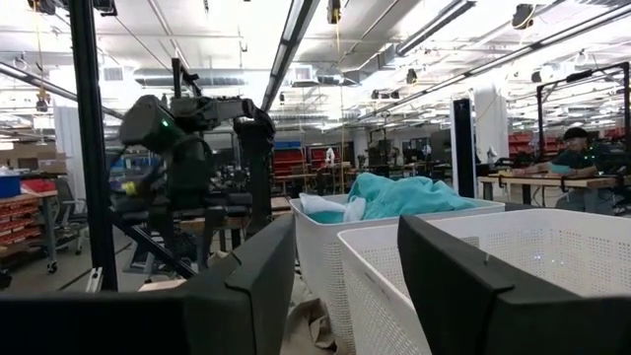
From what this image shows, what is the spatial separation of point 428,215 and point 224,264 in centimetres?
40.6

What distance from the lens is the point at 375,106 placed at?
17.981 ft

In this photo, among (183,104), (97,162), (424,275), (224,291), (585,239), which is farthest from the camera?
(97,162)

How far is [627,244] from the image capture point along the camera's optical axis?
322mm

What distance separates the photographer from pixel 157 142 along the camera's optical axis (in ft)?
1.365

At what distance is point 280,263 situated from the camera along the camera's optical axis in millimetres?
81

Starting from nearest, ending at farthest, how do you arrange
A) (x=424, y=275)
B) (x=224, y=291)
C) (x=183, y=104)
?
(x=224, y=291) → (x=424, y=275) → (x=183, y=104)

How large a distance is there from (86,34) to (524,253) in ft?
3.021

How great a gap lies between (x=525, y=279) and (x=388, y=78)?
5.699m

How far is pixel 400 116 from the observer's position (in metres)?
5.532

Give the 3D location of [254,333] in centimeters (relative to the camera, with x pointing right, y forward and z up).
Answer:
(-1.2, 6.3, -3.1)

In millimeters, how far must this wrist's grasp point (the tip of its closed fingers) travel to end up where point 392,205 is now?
392

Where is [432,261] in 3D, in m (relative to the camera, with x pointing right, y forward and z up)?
(0.029, 0.079, -0.021)

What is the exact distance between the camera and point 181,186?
43.2 cm

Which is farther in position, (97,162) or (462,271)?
(97,162)

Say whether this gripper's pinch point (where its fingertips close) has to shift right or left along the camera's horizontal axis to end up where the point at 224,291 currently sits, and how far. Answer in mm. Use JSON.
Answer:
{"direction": "left", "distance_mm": 27}

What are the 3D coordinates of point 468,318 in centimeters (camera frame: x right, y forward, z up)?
(3.2, 6.5, -2.9)

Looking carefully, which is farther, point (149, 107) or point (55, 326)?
point (149, 107)

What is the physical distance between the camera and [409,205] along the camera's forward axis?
1.565ft

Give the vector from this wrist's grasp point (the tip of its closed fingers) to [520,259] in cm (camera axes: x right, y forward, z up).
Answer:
(24.4, 28.1, -8.5)

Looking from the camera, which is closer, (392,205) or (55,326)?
(55,326)

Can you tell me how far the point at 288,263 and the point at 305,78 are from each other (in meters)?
5.350

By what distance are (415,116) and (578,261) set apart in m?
5.518

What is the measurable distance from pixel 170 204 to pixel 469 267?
1.419 ft

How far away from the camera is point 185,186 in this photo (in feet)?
1.419

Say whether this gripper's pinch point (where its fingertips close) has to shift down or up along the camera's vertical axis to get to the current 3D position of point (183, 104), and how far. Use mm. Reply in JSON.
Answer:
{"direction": "up", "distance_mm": 131}

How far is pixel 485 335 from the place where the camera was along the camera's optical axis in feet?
0.197
